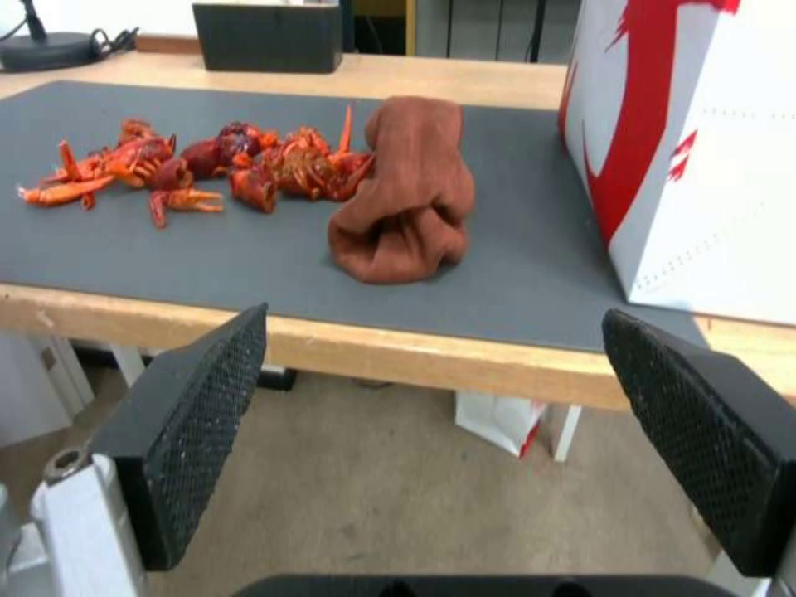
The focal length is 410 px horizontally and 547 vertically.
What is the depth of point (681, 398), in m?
0.09
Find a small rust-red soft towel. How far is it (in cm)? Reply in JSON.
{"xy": [399, 229], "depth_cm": 26.8}
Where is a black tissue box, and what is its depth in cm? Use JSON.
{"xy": [241, 36], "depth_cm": 67.1}
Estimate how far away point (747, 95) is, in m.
0.21
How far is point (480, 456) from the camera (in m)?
1.03
